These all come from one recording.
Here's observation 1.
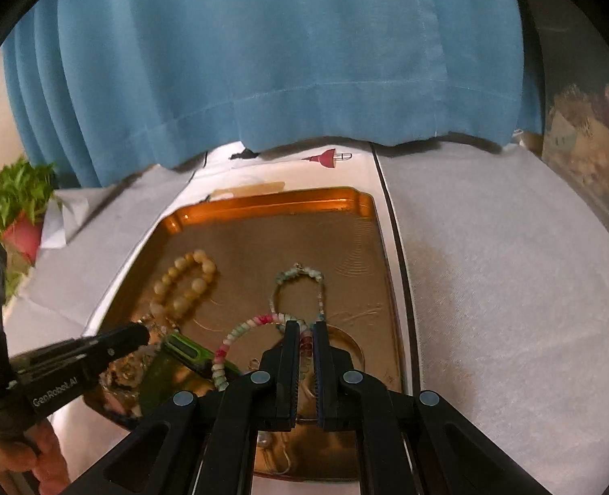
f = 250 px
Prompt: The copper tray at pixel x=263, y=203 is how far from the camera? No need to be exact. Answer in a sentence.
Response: The z-distance from the camera to the copper tray at pixel x=263, y=203 is 28 centimeters.

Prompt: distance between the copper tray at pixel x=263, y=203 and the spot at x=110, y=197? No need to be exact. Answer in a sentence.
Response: The Euclidean distance from the copper tray at pixel x=263, y=203 to the spot at x=110, y=197 measures 49 centimeters.

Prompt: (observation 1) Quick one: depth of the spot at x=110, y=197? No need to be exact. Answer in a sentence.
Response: Along the camera's viewing axis, the spot at x=110, y=197 is 48 centimeters out.

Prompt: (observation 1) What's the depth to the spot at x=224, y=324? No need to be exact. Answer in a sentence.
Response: In camera coordinates, the spot at x=224, y=324 has a depth of 18 centimeters.

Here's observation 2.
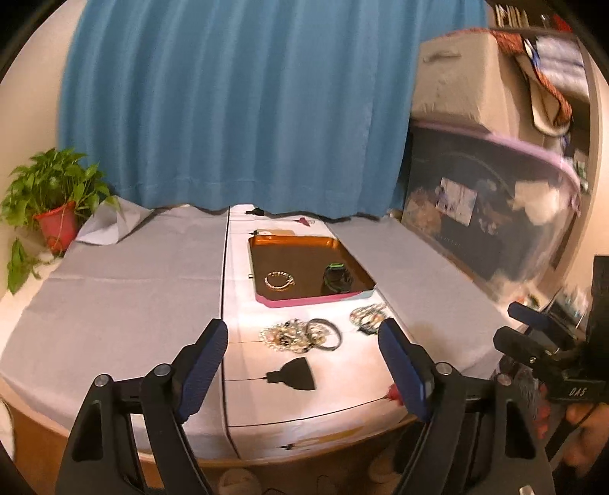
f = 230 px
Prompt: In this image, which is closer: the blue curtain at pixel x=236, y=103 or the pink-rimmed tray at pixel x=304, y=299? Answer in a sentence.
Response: Of the blue curtain at pixel x=236, y=103 and the pink-rimmed tray at pixel x=304, y=299, the camera is closer to the pink-rimmed tray.

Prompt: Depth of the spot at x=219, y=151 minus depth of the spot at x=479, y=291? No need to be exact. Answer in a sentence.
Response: Seen from the camera, the spot at x=219, y=151 lies further off than the spot at x=479, y=291 by about 9 centimeters.

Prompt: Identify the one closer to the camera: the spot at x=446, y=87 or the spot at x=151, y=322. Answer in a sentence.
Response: For the spot at x=446, y=87 versus the spot at x=151, y=322, closer to the camera is the spot at x=151, y=322.

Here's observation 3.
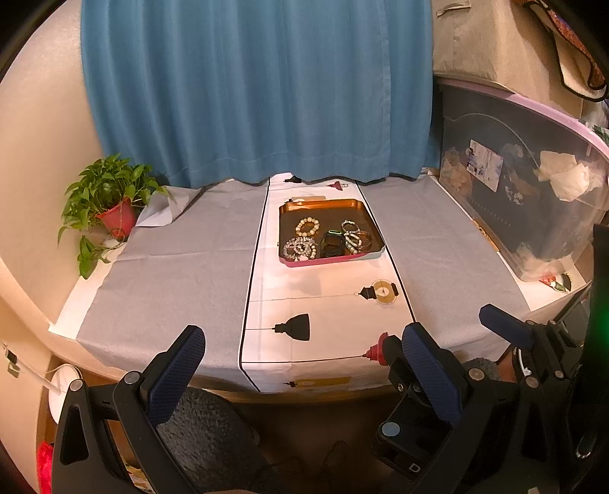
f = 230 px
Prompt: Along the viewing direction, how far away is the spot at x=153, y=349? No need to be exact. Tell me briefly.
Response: The depth of the spot at x=153, y=349 is 38 centimeters.

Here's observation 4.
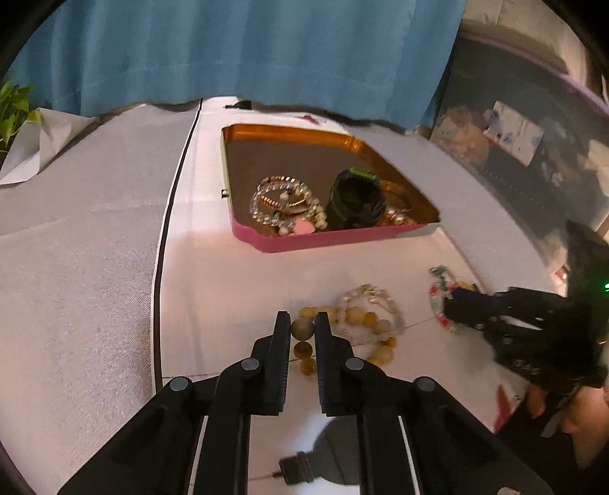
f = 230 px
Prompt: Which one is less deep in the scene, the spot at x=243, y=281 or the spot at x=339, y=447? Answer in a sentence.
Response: Between the spot at x=243, y=281 and the spot at x=339, y=447, the one more in the foreground is the spot at x=339, y=447.

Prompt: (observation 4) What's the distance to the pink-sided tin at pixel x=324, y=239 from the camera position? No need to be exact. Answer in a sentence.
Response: Judging by eye, the pink-sided tin at pixel x=324, y=239 is 20 centimeters from the camera.

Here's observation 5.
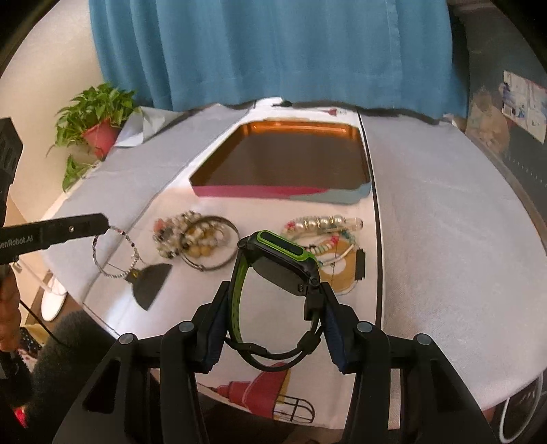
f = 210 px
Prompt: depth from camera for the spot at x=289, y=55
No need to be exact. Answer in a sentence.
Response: The z-distance from the camera to the spot at x=289, y=55 is 41 centimeters.

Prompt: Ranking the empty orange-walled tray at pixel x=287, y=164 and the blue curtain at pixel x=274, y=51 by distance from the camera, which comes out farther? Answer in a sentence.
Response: Of the empty orange-walled tray at pixel x=287, y=164 and the blue curtain at pixel x=274, y=51, the camera is farther from the blue curtain.

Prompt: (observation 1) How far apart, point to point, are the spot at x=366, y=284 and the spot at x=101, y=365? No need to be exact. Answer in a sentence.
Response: Measured point to point, the spot at x=366, y=284 and the spot at x=101, y=365 are 20 centimeters apart.

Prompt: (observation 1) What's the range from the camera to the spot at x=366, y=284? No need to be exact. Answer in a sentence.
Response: The photo places the spot at x=366, y=284 at a depth of 18 centimeters.

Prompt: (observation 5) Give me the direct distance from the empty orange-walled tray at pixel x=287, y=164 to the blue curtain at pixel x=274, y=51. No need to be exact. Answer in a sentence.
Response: The 3D distance between the empty orange-walled tray at pixel x=287, y=164 and the blue curtain at pixel x=274, y=51 comes to 44 centimeters.

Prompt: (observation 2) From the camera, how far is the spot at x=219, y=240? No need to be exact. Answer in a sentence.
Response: Relative to the camera, the spot at x=219, y=240 sits at a depth of 60 centimeters.

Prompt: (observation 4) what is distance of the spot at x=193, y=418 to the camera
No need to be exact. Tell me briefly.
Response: The camera depth at the spot at x=193, y=418 is 6 centimeters.

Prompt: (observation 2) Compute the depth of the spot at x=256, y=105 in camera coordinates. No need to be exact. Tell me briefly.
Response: The depth of the spot at x=256, y=105 is 61 centimeters.

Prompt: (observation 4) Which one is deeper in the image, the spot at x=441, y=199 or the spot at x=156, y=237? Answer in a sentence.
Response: Comparing how far the spot at x=156, y=237 and the spot at x=441, y=199 are from the camera, the farther is the spot at x=441, y=199.

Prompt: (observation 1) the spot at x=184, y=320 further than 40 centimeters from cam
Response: Nope.

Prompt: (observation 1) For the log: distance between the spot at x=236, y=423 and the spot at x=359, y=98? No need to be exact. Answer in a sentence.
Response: Measured point to point, the spot at x=236, y=423 and the spot at x=359, y=98 are 36 centimeters apart.

